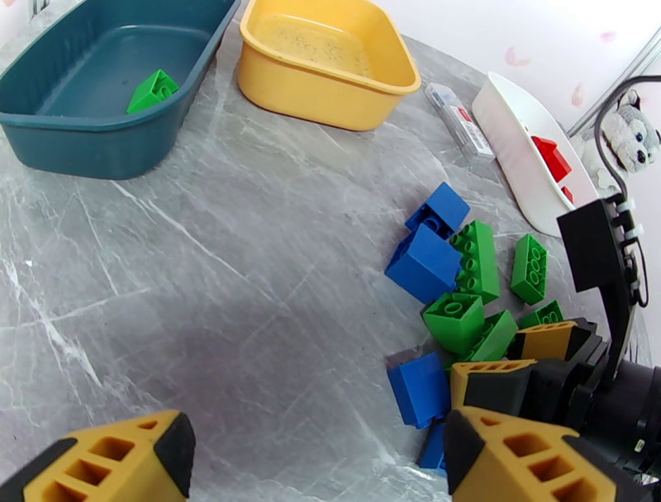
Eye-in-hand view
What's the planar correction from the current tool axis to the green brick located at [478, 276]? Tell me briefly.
It's 11.2 centimetres right and 3.4 centimetres down.

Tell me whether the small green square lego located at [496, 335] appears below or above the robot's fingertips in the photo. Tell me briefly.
In the photo, the small green square lego located at [496, 335] is above the robot's fingertips.

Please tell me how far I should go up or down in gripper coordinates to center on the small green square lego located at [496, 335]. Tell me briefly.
Move 6.1 centimetres down.

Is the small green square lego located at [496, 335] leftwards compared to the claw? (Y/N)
N.

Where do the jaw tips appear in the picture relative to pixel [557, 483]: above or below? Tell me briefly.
In the picture, the jaw tips are above pixel [557, 483].

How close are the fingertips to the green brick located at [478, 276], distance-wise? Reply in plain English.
Straight-line range from the fingertips to the green brick located at [478, 276]: 18.4 centimetres.

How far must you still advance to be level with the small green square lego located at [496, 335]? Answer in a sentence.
The remaining forward travel before the fingers are even with the small green square lego located at [496, 335] is 10.7 centimetres.

